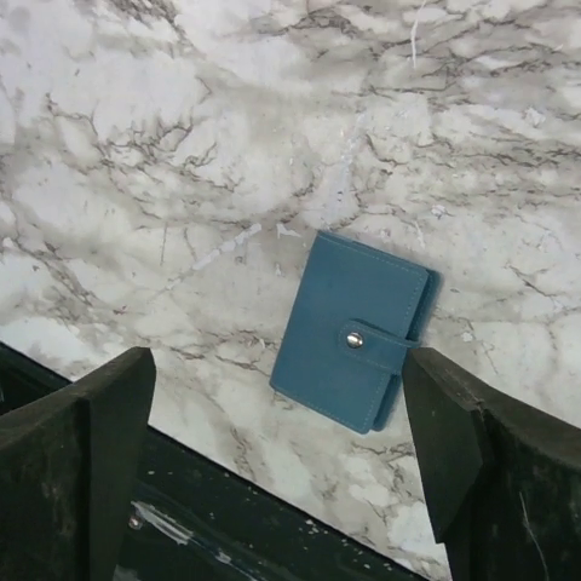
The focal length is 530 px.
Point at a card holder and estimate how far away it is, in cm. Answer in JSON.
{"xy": [366, 295], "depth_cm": 30.2}
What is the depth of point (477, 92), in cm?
28.5
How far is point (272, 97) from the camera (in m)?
0.336
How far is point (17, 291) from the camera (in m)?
0.455
